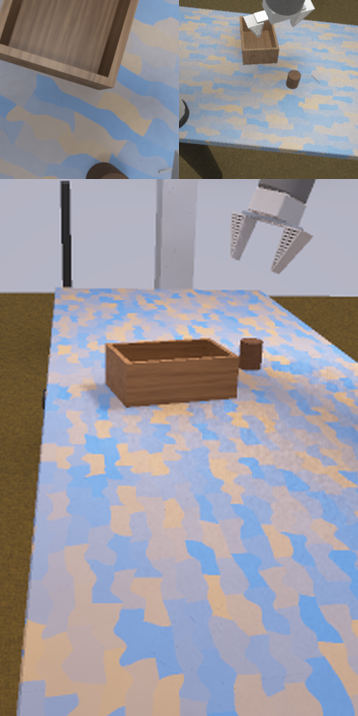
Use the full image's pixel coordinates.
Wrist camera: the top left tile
- distance between the point at x=93, y=106 and the bin @ x=72, y=8 (cm): 10.1
- depth to the bin @ x=72, y=8 (cm): 30.5
- distance the point at x=163, y=27 to the point at x=167, y=2 (cm): 2.6
- real distance the point at x=72, y=94 to the point at x=159, y=93 (cm): 8.9
